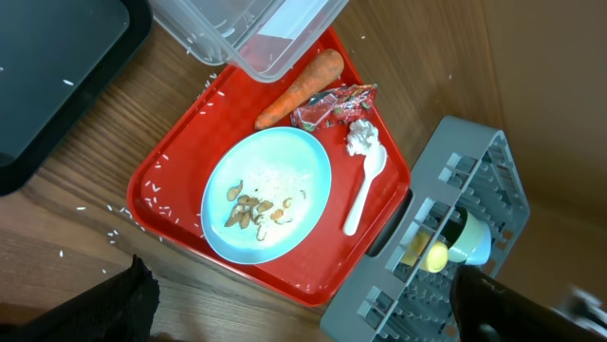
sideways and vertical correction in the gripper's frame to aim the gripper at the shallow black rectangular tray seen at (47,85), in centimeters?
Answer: Left 19.8 cm / up 2.8 cm.
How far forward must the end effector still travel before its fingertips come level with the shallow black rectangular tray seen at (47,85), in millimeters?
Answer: 170 mm.
